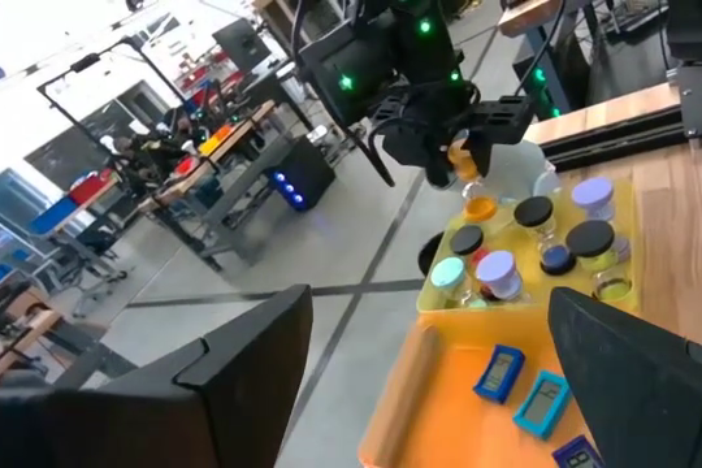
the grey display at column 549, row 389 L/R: Right.
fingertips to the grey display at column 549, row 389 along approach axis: 248 millimeters.
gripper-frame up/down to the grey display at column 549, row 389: 231 millimeters down.
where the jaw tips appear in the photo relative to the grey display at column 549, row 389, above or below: Above.
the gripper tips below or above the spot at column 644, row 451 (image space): Above.
